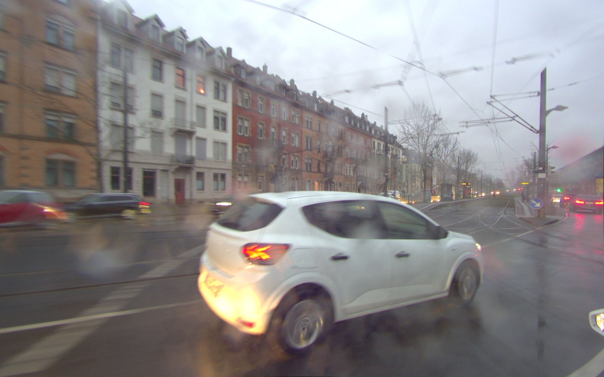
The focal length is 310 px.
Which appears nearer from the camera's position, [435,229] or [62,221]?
[435,229]

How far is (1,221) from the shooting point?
11384 millimetres

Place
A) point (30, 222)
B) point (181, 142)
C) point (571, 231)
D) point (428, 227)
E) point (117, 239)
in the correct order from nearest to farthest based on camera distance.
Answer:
point (428, 227) < point (117, 239) < point (30, 222) < point (571, 231) < point (181, 142)

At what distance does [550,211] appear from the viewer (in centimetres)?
1693

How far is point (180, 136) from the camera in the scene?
3281 cm

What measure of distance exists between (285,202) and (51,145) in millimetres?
28041

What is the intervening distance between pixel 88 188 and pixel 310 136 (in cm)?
3532

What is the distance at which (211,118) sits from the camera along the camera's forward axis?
118ft

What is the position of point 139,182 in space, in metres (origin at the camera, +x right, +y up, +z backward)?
(-15.48, 0.75, -29.14)

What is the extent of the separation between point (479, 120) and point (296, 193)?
68.0 feet

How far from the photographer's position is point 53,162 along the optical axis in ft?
78.9

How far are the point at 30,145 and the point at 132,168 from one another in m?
7.45

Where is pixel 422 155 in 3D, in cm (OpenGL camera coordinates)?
(1301, 381, -3420)

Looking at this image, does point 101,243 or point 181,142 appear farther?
point 181,142

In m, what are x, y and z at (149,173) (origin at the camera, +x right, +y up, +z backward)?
(-17.01, 1.85, -34.15)

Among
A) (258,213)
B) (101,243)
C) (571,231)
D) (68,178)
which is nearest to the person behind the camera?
(258,213)

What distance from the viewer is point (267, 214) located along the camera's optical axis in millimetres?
2902

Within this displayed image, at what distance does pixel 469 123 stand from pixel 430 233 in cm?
1944

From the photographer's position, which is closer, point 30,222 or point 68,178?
point 30,222

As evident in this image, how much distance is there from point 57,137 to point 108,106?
15.5ft

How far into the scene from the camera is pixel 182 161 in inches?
1299

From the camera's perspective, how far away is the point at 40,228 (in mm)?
12175

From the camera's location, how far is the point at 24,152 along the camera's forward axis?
22.1 meters
